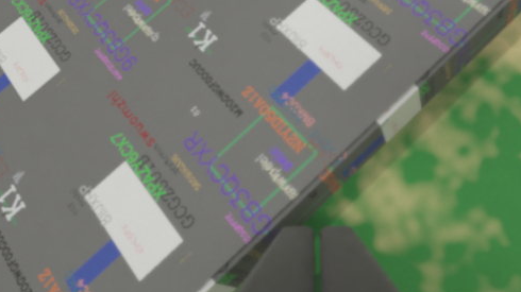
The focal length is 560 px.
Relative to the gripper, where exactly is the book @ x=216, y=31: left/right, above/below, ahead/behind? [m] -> left 0.02 meters; up 0.04 meters; forward 0.03 meters
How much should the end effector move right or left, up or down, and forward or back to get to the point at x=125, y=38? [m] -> left 0.04 meters; up 0.04 meters; forward 0.03 meters
